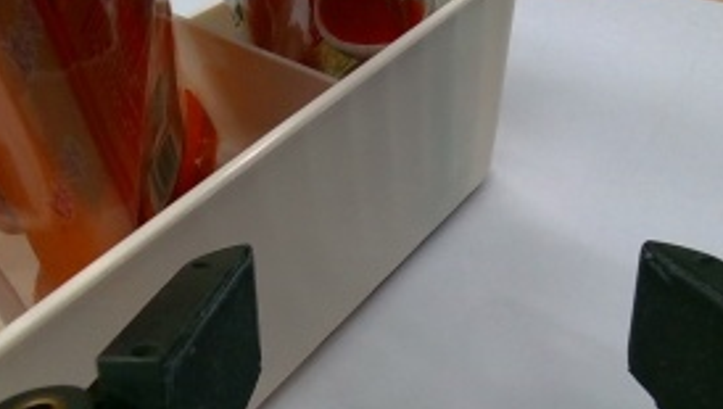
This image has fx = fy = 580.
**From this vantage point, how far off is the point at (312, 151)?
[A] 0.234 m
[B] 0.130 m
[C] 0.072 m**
[B]

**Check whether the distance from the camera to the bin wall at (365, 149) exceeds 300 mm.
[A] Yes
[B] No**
[B]

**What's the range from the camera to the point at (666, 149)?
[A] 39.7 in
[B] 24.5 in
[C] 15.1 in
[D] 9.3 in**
[D]

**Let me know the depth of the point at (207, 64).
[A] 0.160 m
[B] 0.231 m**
[B]

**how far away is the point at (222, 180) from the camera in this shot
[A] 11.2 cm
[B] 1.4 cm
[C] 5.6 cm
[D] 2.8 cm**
[A]

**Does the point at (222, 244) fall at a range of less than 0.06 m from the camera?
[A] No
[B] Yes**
[A]

